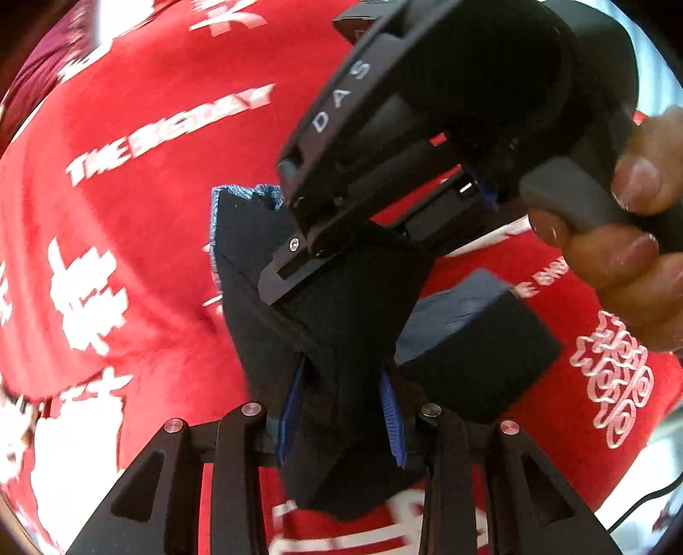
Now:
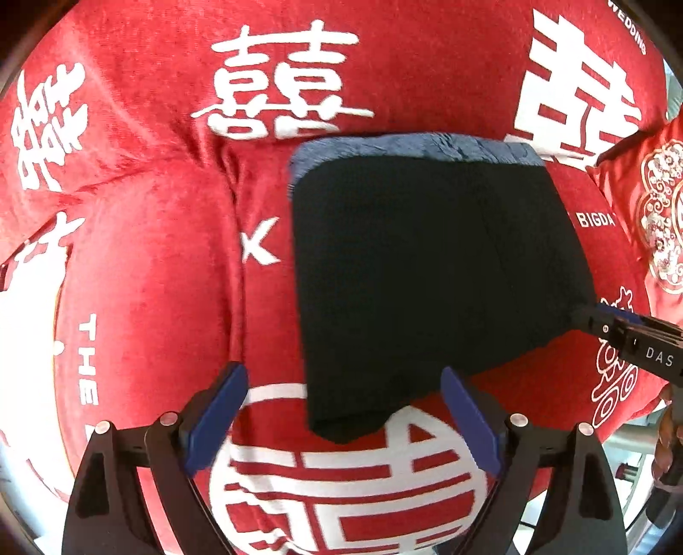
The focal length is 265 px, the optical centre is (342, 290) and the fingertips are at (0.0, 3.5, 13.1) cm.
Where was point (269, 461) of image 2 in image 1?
[311, 549]
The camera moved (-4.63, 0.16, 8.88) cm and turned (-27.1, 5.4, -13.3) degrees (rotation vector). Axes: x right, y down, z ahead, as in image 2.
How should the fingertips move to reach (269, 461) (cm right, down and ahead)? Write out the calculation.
Same point in image 1: (311, 549)
Lens distortion: too large to triangulate
Depth ≈ 18.8 cm
Right of the camera ≈ -6.3 cm
Down from the camera ≈ 14.8 cm
Offset = (right, down, depth) - fingertips = (-6.3, 14.8, 18.8) - (0.0, 3.5, 13.1) = (-6.3, 11.3, 5.7) cm
Between the fingers? no
